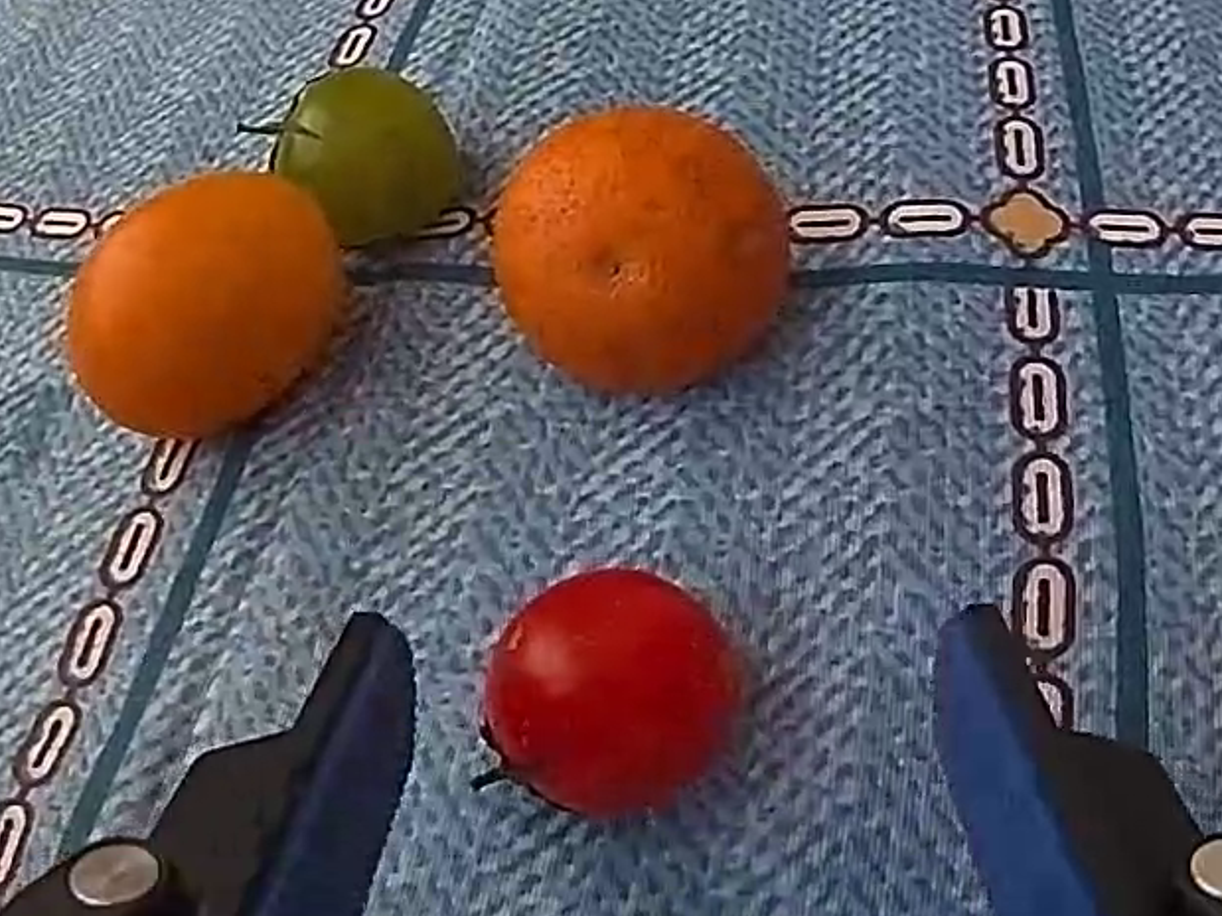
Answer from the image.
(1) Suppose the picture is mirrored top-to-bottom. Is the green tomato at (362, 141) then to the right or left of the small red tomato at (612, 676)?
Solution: left
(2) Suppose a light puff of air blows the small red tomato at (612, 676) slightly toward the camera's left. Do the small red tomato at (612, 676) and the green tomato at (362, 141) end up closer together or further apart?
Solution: closer together
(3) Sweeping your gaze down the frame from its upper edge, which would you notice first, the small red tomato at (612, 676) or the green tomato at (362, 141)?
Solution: the green tomato
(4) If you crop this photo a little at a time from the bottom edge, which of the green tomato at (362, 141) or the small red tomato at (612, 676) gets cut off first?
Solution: the small red tomato
